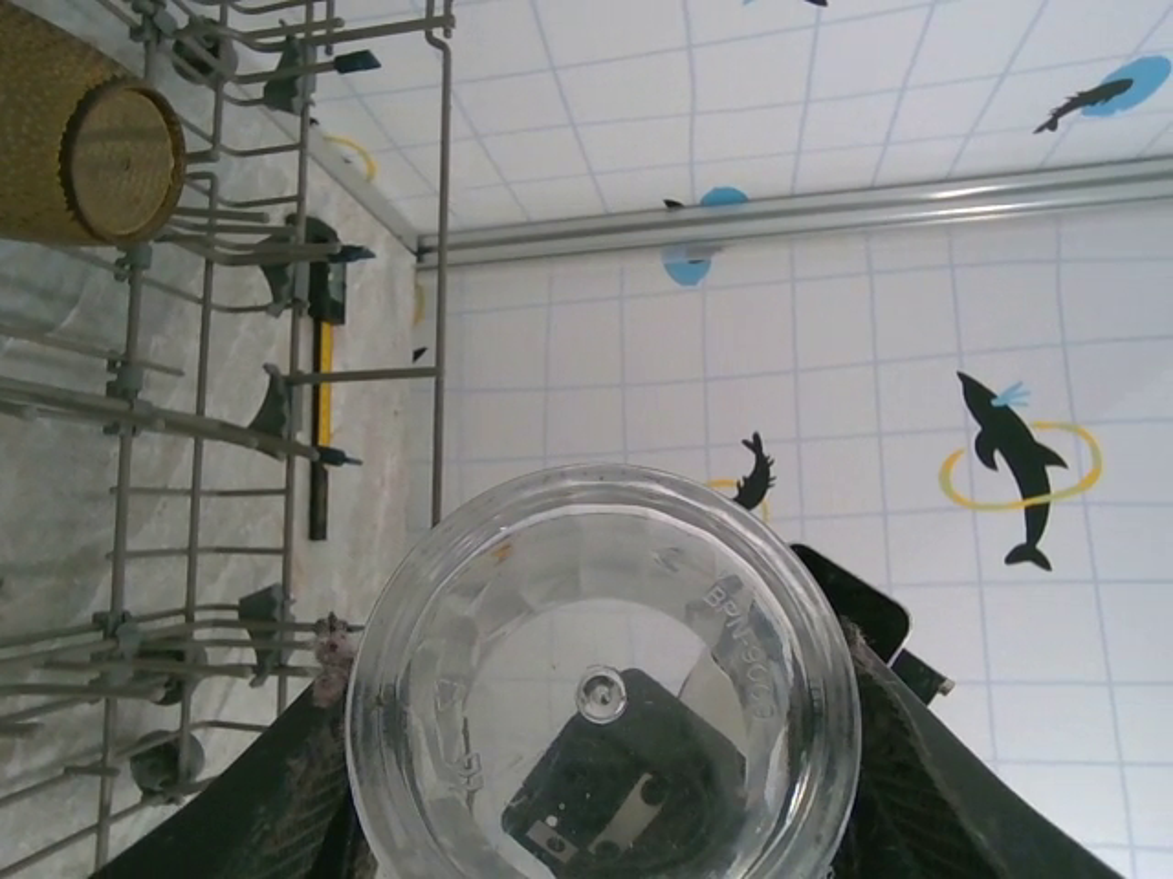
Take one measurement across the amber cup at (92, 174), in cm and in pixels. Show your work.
Physical size ~ 5.5 cm
Edge pixels: (92, 48), (92, 244)
Size in the image = 244 - 48 = 196 px
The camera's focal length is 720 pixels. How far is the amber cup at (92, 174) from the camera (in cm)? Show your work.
Distance from the camera = focal length * physical size / size in the image = 720 * 5.5 / 196 = 20.2 cm
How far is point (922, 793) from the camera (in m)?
0.068
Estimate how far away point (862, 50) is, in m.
0.499
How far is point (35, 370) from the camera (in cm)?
31.2
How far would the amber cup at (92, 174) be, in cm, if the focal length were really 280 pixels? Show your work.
Distance from the camera = focal length * physical size / size in the image = 280 * 5.5 / 196 = 7.9 cm
